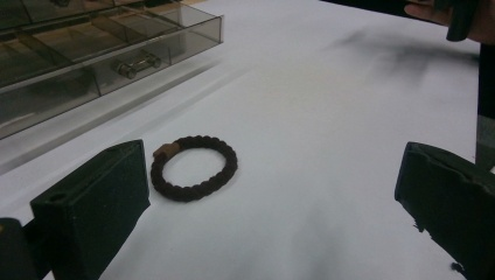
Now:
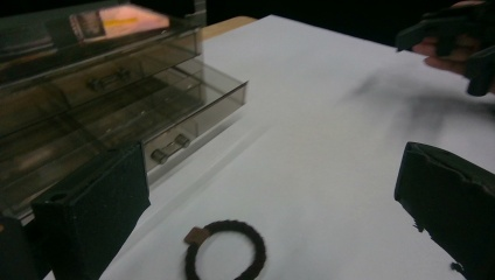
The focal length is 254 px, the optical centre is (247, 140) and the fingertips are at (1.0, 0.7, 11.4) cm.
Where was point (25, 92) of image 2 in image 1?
out of view
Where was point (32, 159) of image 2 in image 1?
out of view
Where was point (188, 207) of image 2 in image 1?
[160, 128]
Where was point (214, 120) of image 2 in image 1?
[188, 53]
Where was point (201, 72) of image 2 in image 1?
[177, 8]
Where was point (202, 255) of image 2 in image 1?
[171, 166]
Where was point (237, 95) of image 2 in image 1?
[213, 30]
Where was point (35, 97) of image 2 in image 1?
out of view
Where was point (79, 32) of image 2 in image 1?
out of view
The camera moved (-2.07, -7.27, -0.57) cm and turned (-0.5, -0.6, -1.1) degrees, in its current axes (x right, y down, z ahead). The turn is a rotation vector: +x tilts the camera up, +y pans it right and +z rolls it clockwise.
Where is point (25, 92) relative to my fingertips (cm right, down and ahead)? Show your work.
Match in image 1: out of view, so can't triangulate
Depth by eye ≈ 17.8 cm
Right of the camera ≈ -15.8 cm
Down from the camera ≈ -3.4 cm
Offset = (right, down, depth) - fingertips = (-15.8, -3.4, 17.8) - (1.0, 0.7, 11.4) = (-16.8, -4.1, 6.4) cm
Is that point where the fingertips would close? no
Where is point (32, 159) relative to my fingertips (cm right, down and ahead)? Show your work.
Match in image 1: out of view, so can't triangulate
Depth by eye ≈ 19.7 cm
Right of the camera ≈ -16.9 cm
Down from the camera ≈ 1.5 cm
Offset = (right, down, depth) - fingertips = (-16.9, 1.5, 19.7) - (1.0, 0.7, 11.4) = (-17.9, 0.8, 8.3) cm
Is that point where the fingertips would close? no
